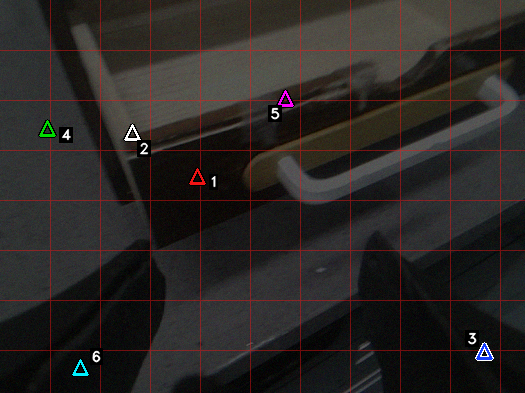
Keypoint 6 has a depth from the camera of 72 mm.
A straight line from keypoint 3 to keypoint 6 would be 69 mm long.
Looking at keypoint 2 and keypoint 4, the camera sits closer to keypoint 2.
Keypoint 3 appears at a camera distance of 66 mm.
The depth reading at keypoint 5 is 202 mm.
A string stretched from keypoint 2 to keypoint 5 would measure 79 mm.
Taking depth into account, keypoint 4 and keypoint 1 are 351 mm apart.
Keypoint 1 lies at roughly 204 mm from the camera.
